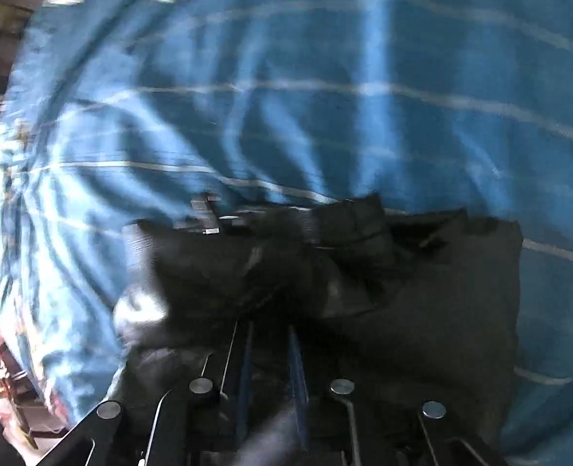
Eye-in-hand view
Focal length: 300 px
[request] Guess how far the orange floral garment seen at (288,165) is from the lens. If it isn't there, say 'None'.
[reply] None
[request] How far away does the surface at (350,399) sit from the point where this was shot?
[reply] ~0.070 meters
[request] How far into the scene is the surface at (426,343), counting from the camera?
[reply] ~0.118 meters
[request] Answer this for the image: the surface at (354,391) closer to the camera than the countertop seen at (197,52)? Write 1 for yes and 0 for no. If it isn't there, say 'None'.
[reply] None
[request] dist the dark garment seen at (419,310) to the surface at (427,317)? If it isn't there, say 'None'.
[reply] ~0.006 meters
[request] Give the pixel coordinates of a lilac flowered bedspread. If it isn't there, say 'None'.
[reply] None
